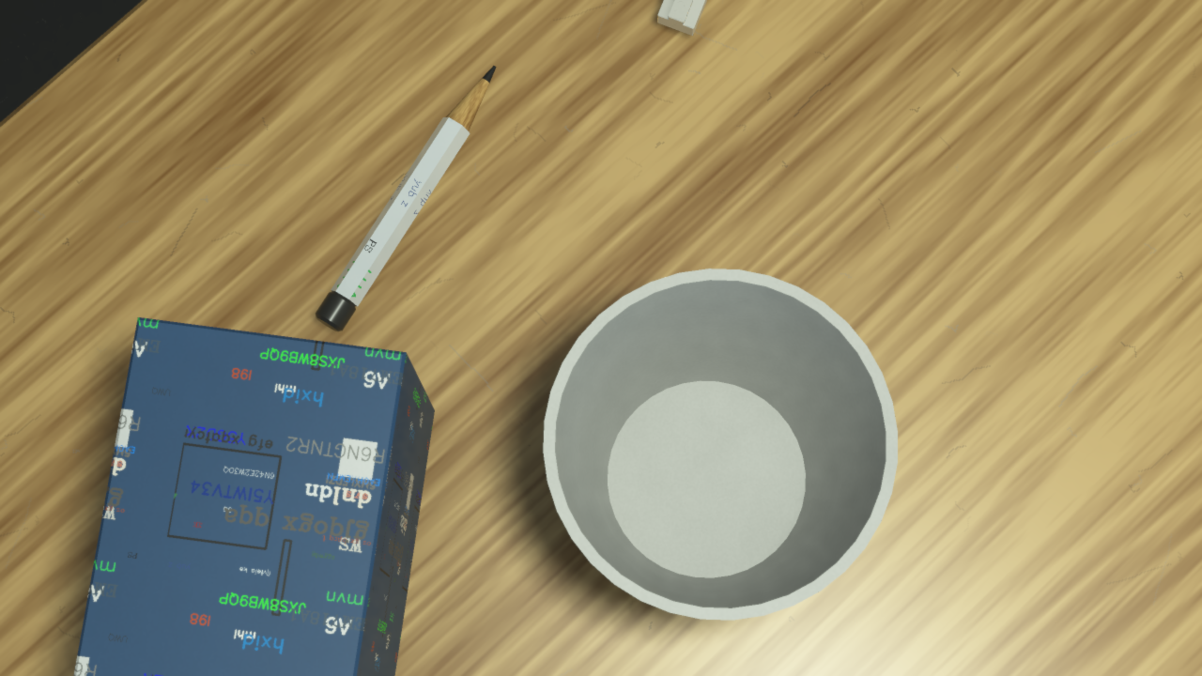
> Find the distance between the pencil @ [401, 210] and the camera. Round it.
around 62 centimetres
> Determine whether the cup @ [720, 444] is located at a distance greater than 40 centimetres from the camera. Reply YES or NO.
YES
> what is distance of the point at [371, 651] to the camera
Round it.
around 54 centimetres
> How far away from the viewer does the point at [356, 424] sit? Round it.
around 53 centimetres
